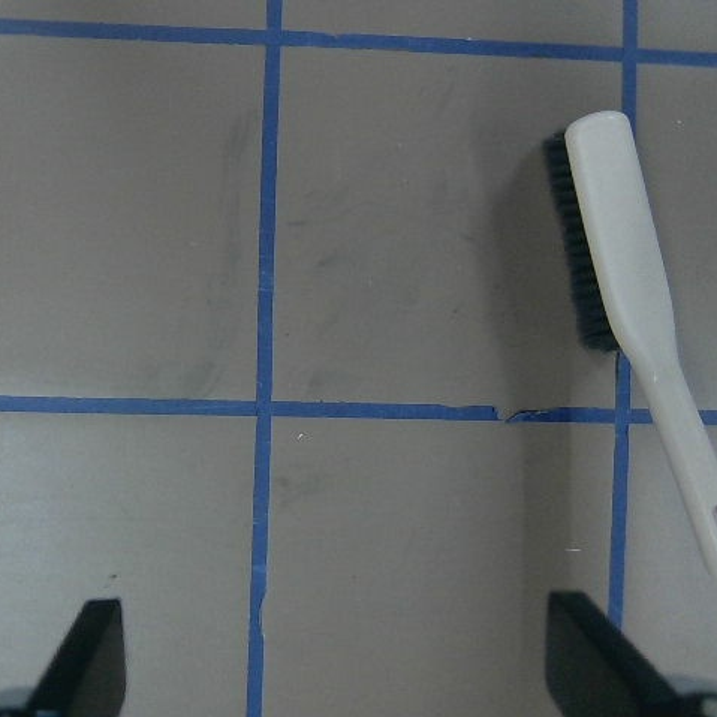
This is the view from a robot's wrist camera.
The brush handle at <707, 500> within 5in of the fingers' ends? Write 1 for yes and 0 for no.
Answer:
0
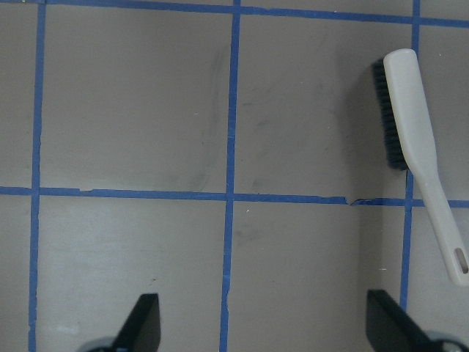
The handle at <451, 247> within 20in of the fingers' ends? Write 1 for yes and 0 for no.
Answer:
1
